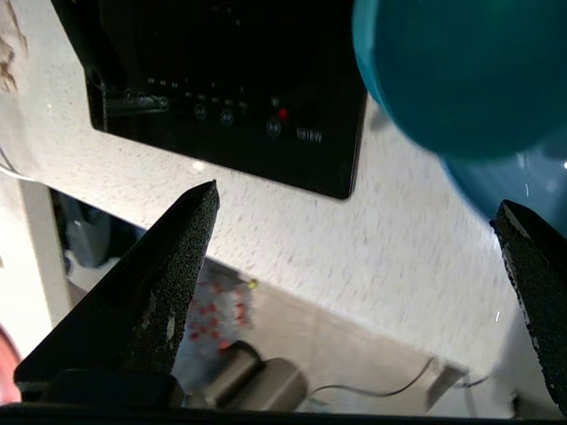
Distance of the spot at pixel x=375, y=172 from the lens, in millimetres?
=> about 252 mm
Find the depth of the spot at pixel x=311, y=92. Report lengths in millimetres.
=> about 258 mm
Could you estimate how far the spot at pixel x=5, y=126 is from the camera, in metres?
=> about 0.511 m
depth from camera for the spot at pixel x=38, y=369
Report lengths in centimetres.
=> about 7.2 cm
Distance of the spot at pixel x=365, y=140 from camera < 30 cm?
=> yes
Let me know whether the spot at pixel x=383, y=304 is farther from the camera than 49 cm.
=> no
